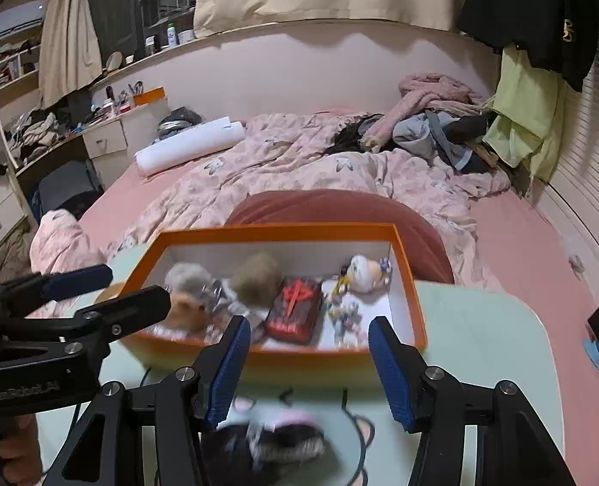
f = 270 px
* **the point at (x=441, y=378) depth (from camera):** 6.5 centimeters
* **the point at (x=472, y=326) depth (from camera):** 20.4 centimeters
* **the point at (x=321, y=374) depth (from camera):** 15.6 centimeters
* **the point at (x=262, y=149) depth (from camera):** 86.9 centimeters
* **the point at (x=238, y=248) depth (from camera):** 25.8 centimeters
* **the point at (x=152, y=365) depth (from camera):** 19.5 centimeters
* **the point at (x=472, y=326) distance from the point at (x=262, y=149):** 83.0 centimeters
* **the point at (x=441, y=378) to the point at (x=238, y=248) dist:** 22.2 centimeters
